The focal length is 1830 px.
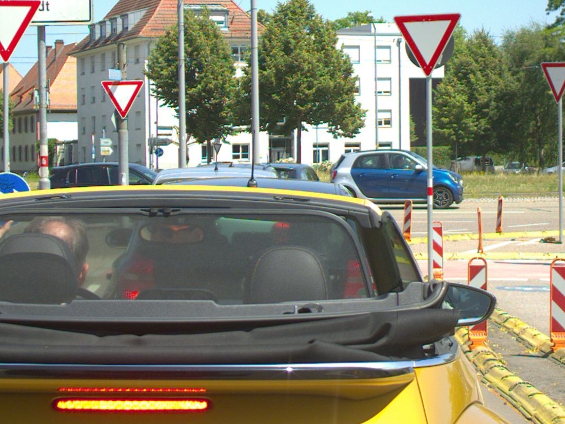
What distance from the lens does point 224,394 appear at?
3.48 meters

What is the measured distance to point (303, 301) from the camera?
466cm

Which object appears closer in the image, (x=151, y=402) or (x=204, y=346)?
(x=151, y=402)

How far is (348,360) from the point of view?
146 inches

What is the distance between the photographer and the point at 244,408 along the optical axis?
3.33 meters

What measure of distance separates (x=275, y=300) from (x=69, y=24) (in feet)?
69.6

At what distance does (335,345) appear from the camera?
3.74 metres

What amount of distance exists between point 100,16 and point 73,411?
2249 cm

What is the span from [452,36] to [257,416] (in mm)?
18312

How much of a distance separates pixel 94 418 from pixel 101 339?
393 mm

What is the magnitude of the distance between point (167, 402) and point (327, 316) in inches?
49.2

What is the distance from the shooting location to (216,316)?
465cm

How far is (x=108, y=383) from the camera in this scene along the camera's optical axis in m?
3.62

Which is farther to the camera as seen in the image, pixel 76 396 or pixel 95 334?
pixel 95 334

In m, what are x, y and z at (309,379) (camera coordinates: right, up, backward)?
(0.05, -0.33, -3.64)

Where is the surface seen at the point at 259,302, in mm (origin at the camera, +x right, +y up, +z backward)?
(-59, -227, -4641)

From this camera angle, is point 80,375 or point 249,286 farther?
point 249,286

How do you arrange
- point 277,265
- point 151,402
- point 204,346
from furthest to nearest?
point 277,265
point 204,346
point 151,402

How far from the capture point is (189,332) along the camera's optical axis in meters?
3.87

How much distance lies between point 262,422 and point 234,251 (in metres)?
1.19

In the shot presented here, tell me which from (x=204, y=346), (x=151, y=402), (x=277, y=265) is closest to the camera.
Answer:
(x=151, y=402)

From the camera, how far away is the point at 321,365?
11.9 feet

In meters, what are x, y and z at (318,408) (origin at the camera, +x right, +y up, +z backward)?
(0.07, -0.36, -3.37)
